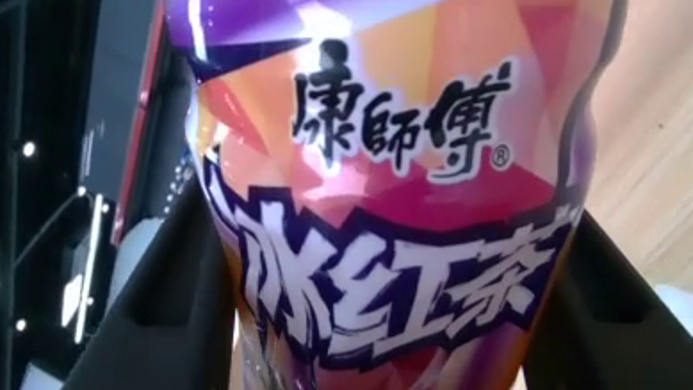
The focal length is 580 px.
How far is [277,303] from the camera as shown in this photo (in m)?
0.081

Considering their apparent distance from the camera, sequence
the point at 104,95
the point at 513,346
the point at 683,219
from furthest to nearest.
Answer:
the point at 104,95 > the point at 683,219 > the point at 513,346

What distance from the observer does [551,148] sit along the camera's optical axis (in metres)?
0.069

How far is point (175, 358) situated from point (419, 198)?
0.037m

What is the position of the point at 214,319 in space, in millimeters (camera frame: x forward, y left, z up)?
(81, 18, -17)

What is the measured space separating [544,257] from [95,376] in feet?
0.193

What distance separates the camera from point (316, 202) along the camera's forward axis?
0.070 meters

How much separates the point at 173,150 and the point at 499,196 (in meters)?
2.237

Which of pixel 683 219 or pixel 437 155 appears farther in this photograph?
pixel 683 219

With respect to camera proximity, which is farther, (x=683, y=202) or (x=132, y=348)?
(x=683, y=202)

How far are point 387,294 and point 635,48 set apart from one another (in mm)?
366

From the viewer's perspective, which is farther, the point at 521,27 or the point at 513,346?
the point at 513,346

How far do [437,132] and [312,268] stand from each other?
0.078ft

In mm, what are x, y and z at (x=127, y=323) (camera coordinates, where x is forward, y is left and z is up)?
(78, 30, -17)

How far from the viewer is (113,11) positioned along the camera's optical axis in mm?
2009

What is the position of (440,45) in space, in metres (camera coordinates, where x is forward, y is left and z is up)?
(0.060, -0.010, 0.016)

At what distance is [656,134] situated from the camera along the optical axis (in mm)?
327

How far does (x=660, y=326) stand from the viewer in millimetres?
81

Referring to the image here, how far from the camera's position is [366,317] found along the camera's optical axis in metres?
0.077

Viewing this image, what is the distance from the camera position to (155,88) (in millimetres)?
2042

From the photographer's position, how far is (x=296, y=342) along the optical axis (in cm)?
8.3

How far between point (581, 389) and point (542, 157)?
3.2cm

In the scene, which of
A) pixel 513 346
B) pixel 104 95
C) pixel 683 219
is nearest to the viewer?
pixel 513 346
